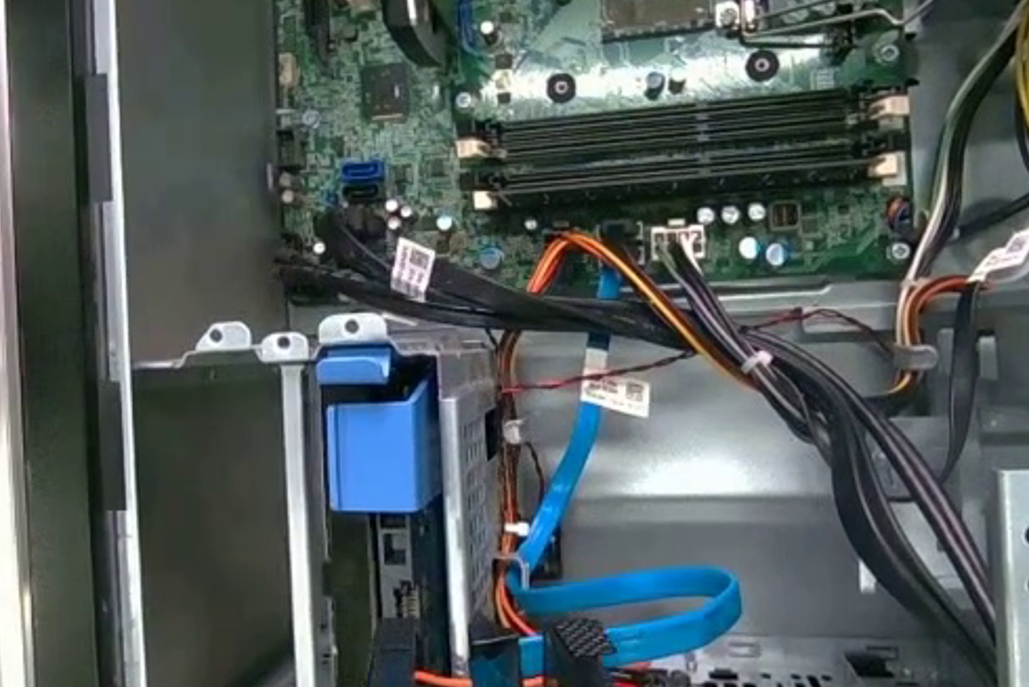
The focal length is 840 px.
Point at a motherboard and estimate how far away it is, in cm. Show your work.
Pixel: (624, 30)
Edges: (279, 54), (907, 50)
Span in the image = √((907 - 279)² + (54 - 50)²) = 628 px
True span ≈ 24.6 cm
Distance = focal length · true span / span in the image = 840 · 24.6 / 628 = 32.9 cm
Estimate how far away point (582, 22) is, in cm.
32.9
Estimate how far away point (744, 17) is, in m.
0.31
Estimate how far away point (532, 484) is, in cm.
31.6
